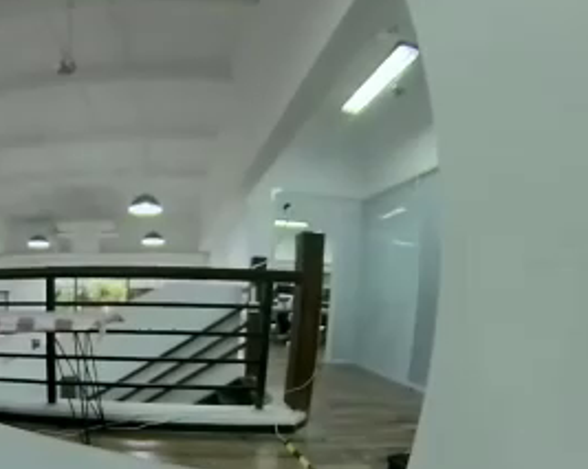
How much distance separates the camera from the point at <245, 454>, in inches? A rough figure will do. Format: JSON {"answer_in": 60}
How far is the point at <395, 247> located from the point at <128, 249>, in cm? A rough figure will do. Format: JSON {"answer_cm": 400}
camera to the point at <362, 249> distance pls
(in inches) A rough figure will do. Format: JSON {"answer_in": 205}
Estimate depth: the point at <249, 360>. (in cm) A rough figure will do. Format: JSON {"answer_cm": 215}
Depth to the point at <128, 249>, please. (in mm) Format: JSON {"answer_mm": 5230}
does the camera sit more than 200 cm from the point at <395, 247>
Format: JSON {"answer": true}
